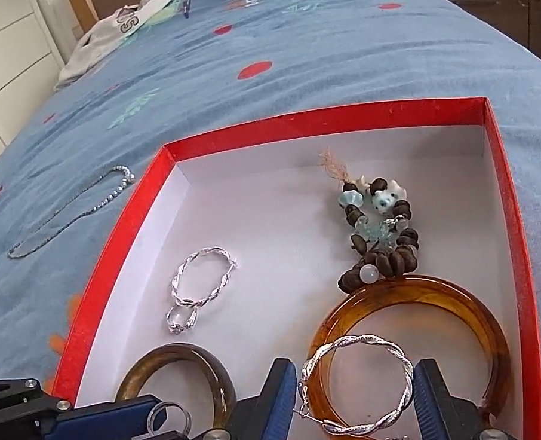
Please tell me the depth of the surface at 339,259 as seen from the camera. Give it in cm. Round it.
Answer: ~17 centimeters
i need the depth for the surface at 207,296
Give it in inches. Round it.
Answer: ~8 inches
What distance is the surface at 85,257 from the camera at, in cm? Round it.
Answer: ~26 centimeters
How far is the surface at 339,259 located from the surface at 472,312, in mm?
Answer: ~70 millimeters
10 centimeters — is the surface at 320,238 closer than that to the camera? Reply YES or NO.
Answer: NO
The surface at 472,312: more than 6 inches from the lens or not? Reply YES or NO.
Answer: NO
